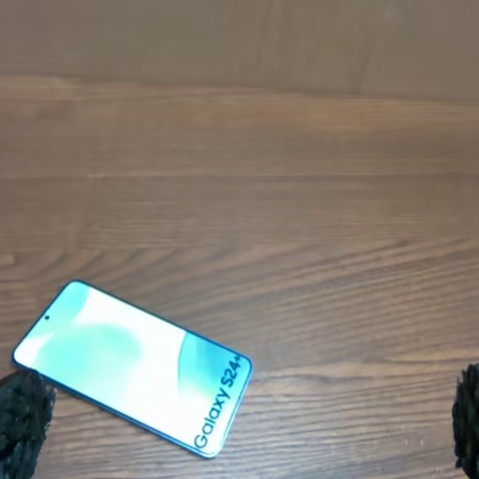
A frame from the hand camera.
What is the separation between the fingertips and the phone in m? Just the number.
0.238
